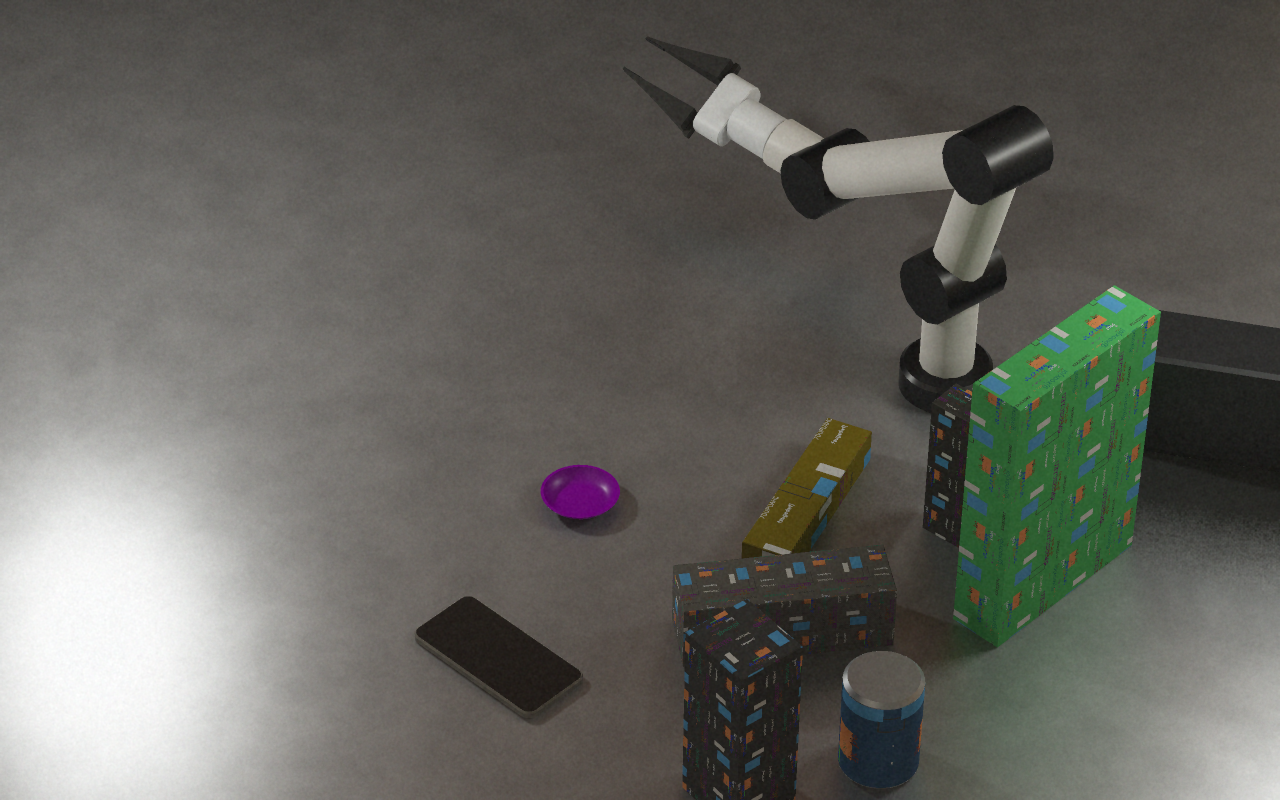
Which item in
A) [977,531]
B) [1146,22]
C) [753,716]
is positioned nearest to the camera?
[753,716]

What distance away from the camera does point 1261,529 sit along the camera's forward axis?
3649 mm

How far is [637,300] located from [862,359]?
25.1cm

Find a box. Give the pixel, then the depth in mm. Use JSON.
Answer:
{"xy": [796, 596], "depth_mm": 3468}

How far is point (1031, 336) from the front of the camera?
12.706ft

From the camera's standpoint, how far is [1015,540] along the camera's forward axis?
3442mm

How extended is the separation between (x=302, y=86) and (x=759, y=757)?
1232mm

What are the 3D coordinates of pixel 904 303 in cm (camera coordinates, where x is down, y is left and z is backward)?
(-10.1, -27.8, -391.3)

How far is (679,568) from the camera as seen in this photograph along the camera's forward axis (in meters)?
3.50

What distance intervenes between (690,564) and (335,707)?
0.36 m

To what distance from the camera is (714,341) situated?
3863 millimetres

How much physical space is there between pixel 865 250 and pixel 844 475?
1.324 ft

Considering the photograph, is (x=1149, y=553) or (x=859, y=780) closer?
(x=859, y=780)

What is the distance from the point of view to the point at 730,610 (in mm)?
3272

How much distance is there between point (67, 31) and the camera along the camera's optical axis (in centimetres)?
428.1

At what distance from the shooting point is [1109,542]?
3.59 metres

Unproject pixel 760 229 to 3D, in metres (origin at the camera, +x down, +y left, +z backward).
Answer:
(-0.183, -0.130, -4.007)

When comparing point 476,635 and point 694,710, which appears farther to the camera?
point 476,635
